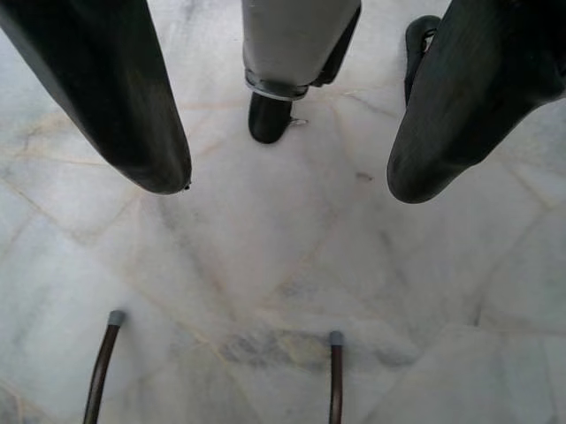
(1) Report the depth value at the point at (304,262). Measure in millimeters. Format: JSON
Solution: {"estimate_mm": 667}
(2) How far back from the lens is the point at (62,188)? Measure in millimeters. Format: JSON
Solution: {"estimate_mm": 657}
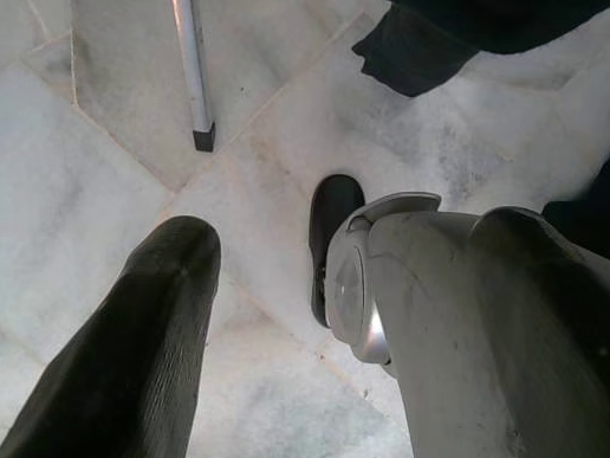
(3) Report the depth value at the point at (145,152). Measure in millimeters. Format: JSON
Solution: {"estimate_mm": 590}
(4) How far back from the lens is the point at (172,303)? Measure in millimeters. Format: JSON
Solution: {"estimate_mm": 70}
